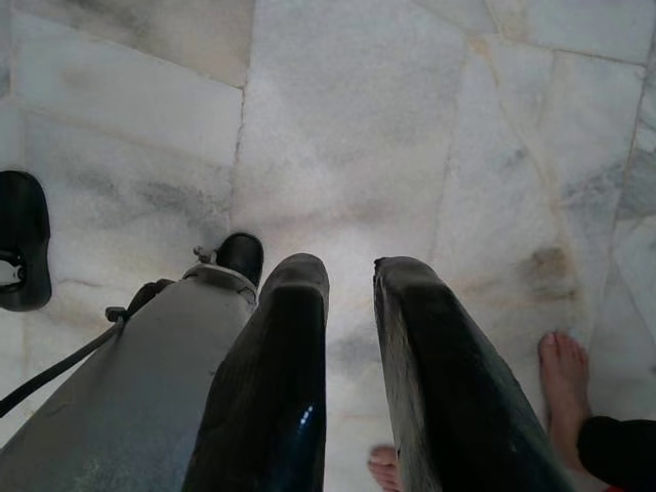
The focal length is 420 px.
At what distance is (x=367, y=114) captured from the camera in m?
0.620

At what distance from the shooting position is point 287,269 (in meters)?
0.087

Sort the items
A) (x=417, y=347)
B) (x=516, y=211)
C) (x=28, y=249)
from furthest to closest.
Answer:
(x=516, y=211) → (x=28, y=249) → (x=417, y=347)

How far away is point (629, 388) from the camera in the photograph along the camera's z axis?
0.742 m

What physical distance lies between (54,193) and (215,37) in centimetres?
31.5

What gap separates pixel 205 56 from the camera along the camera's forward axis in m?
0.580

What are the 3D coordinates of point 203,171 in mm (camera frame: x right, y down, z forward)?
(-183, -95, 602)

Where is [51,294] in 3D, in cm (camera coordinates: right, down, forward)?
(-40.5, 8.5, 59.9)

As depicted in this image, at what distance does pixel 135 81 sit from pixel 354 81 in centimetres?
30.9

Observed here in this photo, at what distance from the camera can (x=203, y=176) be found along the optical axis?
0.603 meters

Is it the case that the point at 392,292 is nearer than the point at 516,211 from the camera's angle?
Yes

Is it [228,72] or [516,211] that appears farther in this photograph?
[516,211]

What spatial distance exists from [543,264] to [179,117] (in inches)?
24.51

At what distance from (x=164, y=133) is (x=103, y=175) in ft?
0.347

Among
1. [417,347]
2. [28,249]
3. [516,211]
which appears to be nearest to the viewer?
[417,347]

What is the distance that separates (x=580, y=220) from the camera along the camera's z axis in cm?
69.2

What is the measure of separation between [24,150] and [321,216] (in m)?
0.422

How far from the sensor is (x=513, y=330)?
0.702 m

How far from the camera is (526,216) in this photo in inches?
26.62

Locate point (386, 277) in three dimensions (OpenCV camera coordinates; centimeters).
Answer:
(1.2, 0.8, 8.3)

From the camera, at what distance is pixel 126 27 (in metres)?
0.562

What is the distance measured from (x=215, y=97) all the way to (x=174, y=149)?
3.70 inches

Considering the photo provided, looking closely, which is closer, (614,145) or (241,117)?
(241,117)
